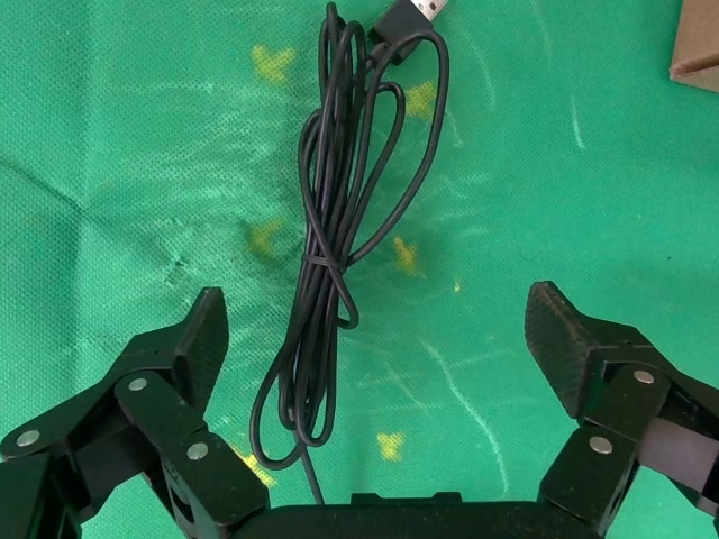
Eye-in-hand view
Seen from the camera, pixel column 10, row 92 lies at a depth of 153mm.
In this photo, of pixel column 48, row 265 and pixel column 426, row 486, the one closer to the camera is pixel column 48, row 265.
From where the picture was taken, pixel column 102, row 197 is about 166mm away.
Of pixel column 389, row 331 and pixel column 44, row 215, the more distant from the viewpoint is pixel column 389, row 331.
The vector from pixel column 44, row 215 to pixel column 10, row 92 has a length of 40mm.
